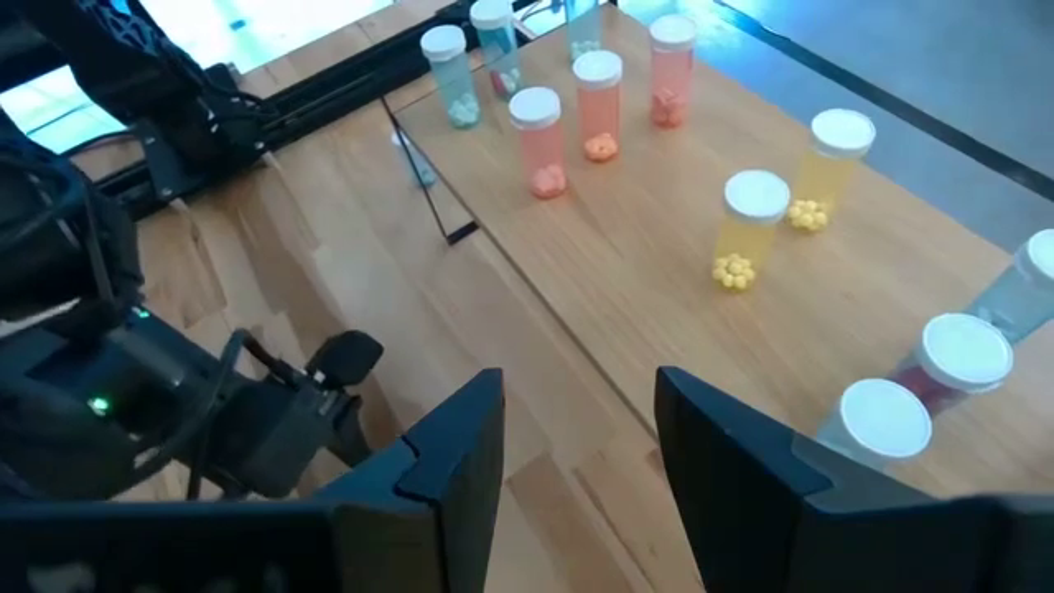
**Scanning the picture left to right like English text, which would you reach first, the pink-filled bottle at (536, 101) or the white cap at (755, 188)?
Options: the white cap | the pink-filled bottle**
the pink-filled bottle

**Would it be a mistake to describe the pink-filled bottle at (536, 101) as being to the left of the white cap at (755, 188) in this photo?
Options: no | yes**
no

